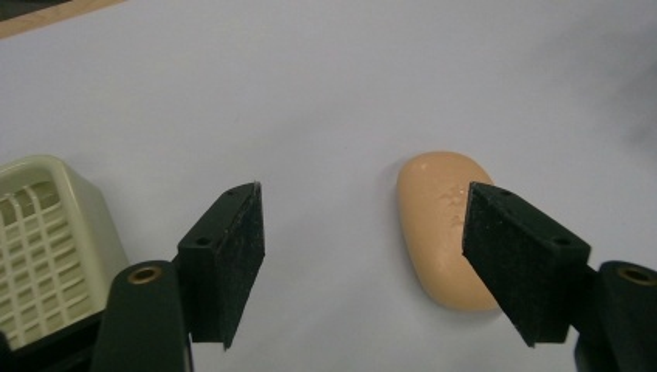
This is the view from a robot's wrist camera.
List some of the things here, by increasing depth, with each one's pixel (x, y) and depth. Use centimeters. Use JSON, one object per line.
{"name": "pale green plastic basket", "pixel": [61, 251], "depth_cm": 16.8}
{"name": "orange oval object", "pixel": [433, 186], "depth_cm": 18.5}

